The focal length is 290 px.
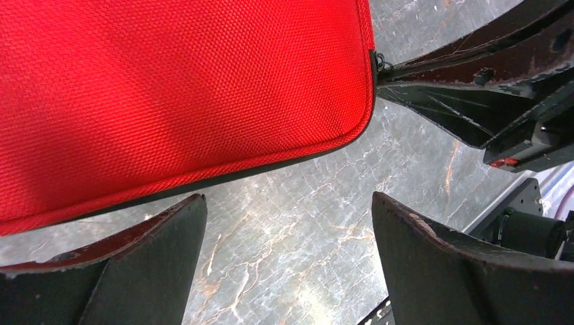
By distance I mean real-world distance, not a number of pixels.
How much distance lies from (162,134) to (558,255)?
0.439 m

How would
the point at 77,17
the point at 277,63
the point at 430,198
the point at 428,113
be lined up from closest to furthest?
1. the point at 77,17
2. the point at 277,63
3. the point at 428,113
4. the point at 430,198

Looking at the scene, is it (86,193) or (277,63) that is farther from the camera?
(277,63)

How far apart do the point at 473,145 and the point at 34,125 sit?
0.219m

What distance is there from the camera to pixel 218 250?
235 millimetres

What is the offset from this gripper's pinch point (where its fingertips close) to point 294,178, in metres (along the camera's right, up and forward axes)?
(0.005, 0.005, 0.112)

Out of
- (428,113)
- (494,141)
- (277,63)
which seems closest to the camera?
(277,63)

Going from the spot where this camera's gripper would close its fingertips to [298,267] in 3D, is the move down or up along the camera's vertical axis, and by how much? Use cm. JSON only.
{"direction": "down", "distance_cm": 7.7}

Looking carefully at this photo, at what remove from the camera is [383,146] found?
30.5cm

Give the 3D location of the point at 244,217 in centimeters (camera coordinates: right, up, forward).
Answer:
(-3.9, -4.4, 24.3)

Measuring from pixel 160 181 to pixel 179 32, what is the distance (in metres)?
0.062

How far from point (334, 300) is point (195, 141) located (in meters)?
0.237

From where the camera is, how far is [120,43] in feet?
0.362

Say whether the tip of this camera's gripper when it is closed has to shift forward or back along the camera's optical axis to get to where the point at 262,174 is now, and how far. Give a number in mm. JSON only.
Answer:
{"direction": "forward", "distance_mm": 98}

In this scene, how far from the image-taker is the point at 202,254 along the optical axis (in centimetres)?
23.0

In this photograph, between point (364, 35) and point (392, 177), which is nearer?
point (364, 35)

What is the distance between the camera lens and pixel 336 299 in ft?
0.966

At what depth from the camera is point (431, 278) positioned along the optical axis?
0.085 metres

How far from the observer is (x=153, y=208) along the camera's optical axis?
8.33 inches

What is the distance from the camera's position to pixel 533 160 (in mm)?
148

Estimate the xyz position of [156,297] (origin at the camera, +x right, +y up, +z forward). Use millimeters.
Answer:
(-44, -43, 94)

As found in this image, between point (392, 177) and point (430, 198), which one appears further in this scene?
point (430, 198)

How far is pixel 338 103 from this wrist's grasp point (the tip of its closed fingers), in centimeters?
5.8

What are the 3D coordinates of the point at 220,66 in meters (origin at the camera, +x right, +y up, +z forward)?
(-0.031, 0.042, 0.126)

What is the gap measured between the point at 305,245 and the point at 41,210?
20.3cm

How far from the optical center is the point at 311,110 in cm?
14.9

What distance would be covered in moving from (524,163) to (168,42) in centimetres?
18.4
